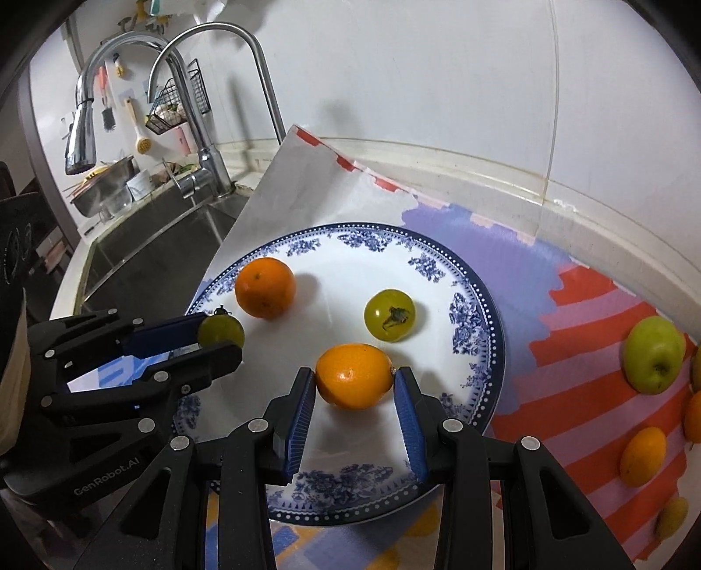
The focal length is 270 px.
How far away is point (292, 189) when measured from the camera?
9.45 inches

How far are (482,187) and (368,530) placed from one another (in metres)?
0.252

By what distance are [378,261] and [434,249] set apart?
0.141 feet

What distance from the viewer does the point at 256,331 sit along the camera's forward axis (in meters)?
0.176

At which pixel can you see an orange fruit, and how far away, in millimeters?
[354,376], 111 millimeters

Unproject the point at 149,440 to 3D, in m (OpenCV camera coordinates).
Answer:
(-0.069, 0.046, 0.062)

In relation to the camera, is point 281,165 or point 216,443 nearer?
point 216,443

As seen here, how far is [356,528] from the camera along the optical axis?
91 millimetres

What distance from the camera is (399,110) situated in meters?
0.213

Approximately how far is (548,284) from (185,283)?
1.223ft

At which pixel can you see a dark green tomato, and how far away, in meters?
(221, 330), 0.136 meters

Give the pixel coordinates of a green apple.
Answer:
[654, 354]

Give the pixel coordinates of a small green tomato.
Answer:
[390, 315]

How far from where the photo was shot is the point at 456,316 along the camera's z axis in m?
0.152

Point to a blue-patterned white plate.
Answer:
(478, 316)

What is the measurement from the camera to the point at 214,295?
19.7 centimetres

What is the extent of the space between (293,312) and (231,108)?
49.3 centimetres

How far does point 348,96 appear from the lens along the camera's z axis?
9.32 inches

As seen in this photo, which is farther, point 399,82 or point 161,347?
point 399,82

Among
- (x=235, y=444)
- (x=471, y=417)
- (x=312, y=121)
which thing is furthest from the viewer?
(x=312, y=121)

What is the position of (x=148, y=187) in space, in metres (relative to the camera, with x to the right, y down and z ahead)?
(-0.673, -0.375, 0.630)

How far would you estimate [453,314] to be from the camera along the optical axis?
6.03 inches
